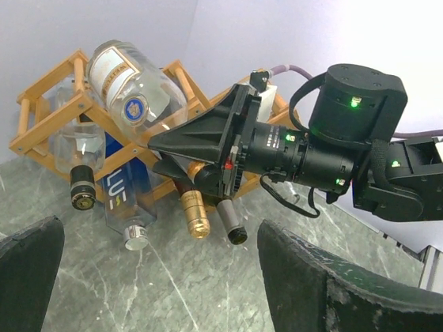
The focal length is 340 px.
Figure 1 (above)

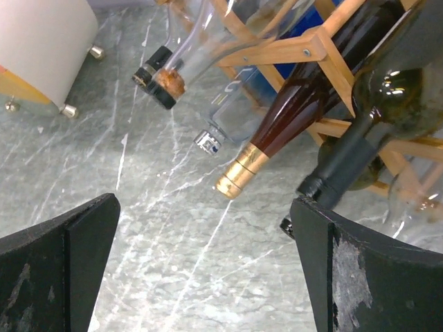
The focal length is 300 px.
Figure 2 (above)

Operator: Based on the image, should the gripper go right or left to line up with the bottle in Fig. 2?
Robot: Right.
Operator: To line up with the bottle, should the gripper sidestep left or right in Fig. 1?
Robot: Left.
